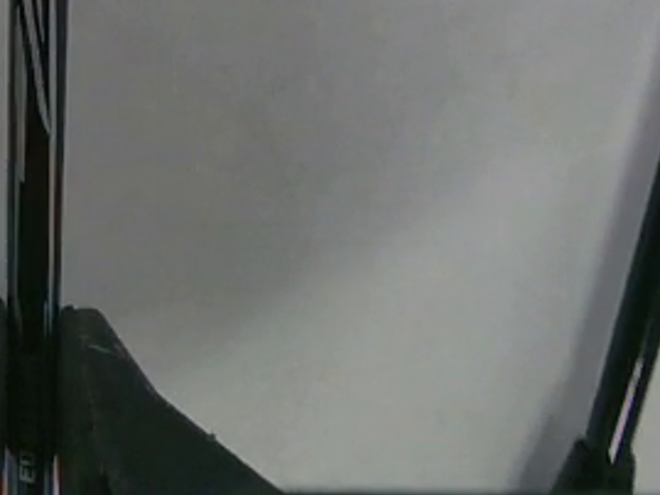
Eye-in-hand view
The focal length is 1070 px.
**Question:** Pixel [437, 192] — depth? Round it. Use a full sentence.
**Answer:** Pixel [437, 192] lies at roughly 0.16 meters from the camera.

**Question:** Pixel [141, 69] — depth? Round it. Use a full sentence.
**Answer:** Pixel [141, 69] lies at roughly 0.14 meters from the camera.

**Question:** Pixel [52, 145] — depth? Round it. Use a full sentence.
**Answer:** Pixel [52, 145] lies at roughly 0.13 meters from the camera.

